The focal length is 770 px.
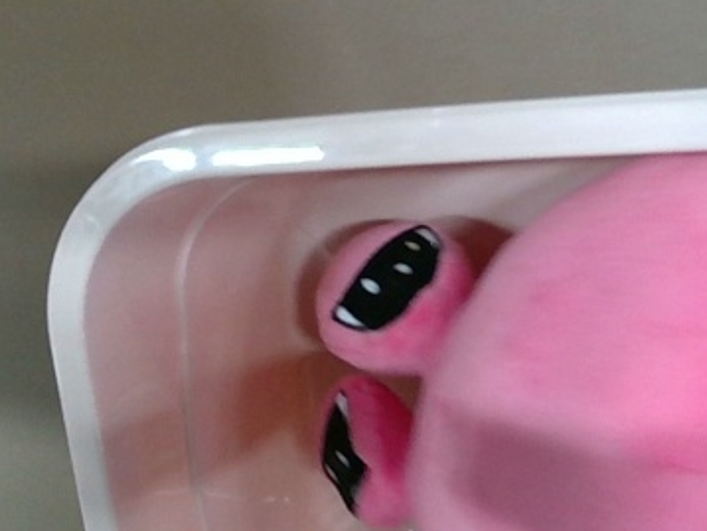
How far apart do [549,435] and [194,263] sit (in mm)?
136

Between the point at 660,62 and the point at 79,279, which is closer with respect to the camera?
the point at 79,279

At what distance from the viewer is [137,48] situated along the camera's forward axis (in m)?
0.351

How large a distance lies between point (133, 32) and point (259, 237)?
0.117m

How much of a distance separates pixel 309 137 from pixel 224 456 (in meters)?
0.151

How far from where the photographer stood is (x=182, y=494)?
0.886ft

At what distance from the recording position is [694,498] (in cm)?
19.5

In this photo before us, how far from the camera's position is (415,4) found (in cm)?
31.1

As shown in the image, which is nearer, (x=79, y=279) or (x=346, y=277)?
(x=79, y=279)

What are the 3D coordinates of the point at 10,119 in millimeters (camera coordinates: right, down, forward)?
(-163, -70, 379)

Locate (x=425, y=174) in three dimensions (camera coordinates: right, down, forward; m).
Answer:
(0.031, -0.038, 0.324)

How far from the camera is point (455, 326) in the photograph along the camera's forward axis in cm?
23.1

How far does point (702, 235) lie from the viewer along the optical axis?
0.194m

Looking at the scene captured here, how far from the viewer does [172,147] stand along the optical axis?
210 mm

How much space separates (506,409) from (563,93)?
0.147 m

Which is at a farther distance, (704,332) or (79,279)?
(79,279)

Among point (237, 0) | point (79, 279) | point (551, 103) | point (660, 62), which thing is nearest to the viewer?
point (551, 103)

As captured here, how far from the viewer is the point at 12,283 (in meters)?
0.400

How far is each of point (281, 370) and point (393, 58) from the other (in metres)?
0.141

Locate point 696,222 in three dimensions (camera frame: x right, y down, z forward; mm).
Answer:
(90, -11, 194)

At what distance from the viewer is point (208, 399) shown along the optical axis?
0.286 m

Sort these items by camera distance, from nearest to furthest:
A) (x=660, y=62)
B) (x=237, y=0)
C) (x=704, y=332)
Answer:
(x=704, y=332)
(x=660, y=62)
(x=237, y=0)

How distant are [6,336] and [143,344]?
0.634 feet
